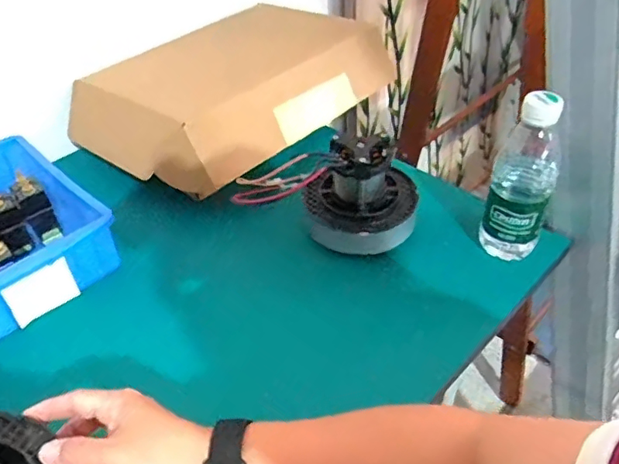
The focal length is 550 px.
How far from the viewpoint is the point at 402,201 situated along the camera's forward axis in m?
0.601

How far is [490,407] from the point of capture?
1334 millimetres

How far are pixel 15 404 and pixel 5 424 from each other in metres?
0.123

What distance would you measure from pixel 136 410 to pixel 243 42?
2.177ft

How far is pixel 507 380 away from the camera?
1.232 m

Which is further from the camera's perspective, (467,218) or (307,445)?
(467,218)

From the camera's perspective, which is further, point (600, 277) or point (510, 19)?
point (510, 19)

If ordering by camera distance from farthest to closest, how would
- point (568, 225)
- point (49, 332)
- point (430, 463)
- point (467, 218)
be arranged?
point (467, 218) > point (568, 225) > point (49, 332) > point (430, 463)

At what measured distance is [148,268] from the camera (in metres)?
0.593

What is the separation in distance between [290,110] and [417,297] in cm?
29.7

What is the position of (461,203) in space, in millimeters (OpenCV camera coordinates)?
(189, -36, 685)

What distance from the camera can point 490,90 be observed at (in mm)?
1629

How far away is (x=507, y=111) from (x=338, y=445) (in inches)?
64.70

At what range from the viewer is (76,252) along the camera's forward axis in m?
0.552

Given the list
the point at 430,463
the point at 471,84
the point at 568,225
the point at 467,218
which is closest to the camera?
the point at 430,463

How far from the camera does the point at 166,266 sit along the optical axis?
596 mm

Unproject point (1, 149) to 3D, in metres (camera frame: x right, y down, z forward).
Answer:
(-0.374, -0.101, 0.660)

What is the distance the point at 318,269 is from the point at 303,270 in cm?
1.6

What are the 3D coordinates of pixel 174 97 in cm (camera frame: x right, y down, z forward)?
(-22.2, -22.3, 90.2)

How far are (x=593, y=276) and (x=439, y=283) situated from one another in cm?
20.9

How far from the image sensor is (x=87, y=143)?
0.719 metres

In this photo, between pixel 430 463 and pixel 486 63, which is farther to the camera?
pixel 486 63

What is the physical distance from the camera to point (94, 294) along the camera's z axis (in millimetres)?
573
